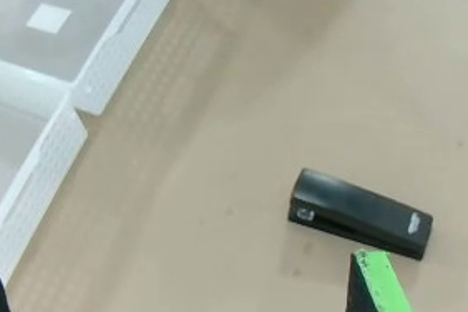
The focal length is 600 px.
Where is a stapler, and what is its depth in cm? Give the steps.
Position in the image: (362, 213)
Endpoints: (293, 193), (429, 236)
Apparent span = √((429 - 293)² + (236 - 193)²) = 143 px
Actual span ≈ 11.2 cm
Distance from the camera = focal length · actual span / apparent span = 600 · 11.2 / 143 = 47.0 cm
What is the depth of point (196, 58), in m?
0.612
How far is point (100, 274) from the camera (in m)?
0.517
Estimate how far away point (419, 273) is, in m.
0.465
